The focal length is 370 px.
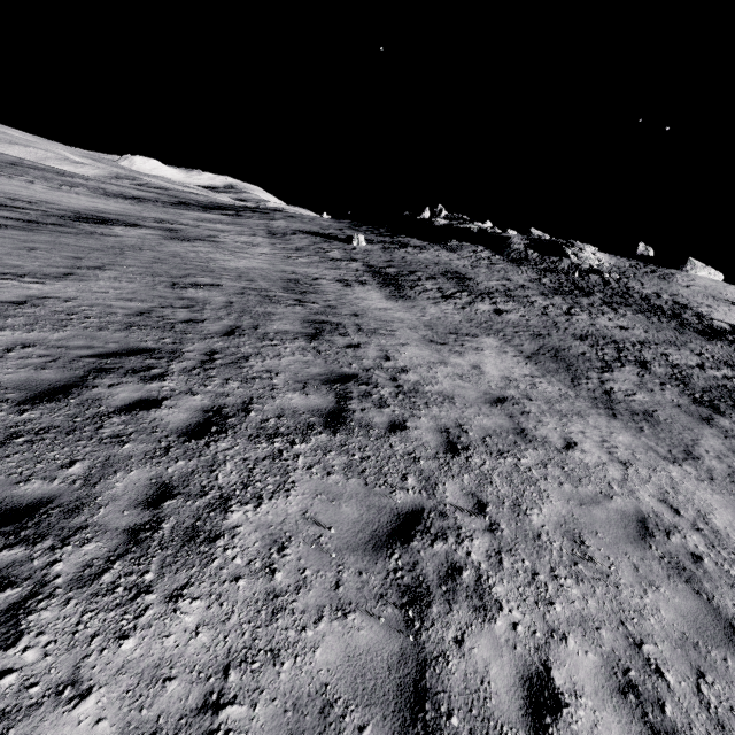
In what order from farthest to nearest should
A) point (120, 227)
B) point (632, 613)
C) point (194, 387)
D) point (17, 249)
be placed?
point (120, 227) > point (17, 249) > point (194, 387) > point (632, 613)

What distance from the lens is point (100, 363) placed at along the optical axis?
246 inches

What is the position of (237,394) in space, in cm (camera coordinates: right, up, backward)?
(-226, -47, -636)

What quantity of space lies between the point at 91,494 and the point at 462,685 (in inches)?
157

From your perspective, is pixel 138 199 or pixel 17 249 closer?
pixel 17 249

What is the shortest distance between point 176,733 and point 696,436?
13532mm

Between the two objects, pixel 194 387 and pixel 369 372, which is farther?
pixel 369 372

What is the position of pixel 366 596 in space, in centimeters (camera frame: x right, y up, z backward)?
(-1, -224, -359)

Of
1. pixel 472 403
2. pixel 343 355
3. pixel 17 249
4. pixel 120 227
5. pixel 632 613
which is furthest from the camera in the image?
pixel 120 227

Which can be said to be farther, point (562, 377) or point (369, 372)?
point (562, 377)

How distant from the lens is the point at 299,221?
4750 centimetres

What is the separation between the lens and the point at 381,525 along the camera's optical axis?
176 inches

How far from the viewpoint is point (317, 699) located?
2754 mm

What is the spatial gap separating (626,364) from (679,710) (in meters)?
15.4

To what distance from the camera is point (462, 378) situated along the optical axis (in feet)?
33.9

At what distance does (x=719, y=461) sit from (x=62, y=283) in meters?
17.4

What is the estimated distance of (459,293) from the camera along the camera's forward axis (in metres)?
23.0

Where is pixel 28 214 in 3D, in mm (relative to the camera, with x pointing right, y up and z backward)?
(-15035, 6792, -16281)

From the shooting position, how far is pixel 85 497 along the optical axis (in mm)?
3773

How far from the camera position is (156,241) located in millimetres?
17484

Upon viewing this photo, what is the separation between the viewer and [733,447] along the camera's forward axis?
10.5 meters

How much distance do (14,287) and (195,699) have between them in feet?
31.9

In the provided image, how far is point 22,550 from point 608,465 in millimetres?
8962
